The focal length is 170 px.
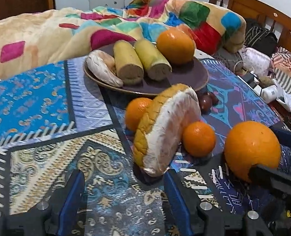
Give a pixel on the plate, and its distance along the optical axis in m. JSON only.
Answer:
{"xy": [190, 76], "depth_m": 0.258}

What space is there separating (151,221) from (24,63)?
50.6 cm

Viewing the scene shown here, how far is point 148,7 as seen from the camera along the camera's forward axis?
0.893 m

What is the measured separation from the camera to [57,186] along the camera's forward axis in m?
0.121

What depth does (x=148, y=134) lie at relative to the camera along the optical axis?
0.131 meters

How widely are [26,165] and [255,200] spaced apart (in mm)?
231

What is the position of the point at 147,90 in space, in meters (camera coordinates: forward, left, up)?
(0.217, -0.003, 0.035)

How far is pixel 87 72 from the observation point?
217mm

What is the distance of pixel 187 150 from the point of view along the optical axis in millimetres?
156

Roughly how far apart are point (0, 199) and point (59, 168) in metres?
0.071

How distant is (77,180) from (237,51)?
939mm

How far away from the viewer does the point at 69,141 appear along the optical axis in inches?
6.21

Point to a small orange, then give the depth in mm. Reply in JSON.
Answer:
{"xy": [198, 138], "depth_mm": 147}

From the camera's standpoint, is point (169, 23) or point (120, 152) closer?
point (120, 152)

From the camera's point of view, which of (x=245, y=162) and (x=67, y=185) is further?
(x=245, y=162)

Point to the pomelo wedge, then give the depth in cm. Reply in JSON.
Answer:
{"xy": [165, 129], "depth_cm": 13.6}

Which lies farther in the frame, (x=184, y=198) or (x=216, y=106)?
(x=216, y=106)

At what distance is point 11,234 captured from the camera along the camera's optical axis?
0.150 ft

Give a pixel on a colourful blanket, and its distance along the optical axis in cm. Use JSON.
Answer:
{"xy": [69, 30], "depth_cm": 48.6}

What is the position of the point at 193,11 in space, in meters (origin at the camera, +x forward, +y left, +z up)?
(0.650, -0.237, 0.493)

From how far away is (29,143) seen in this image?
148 millimetres
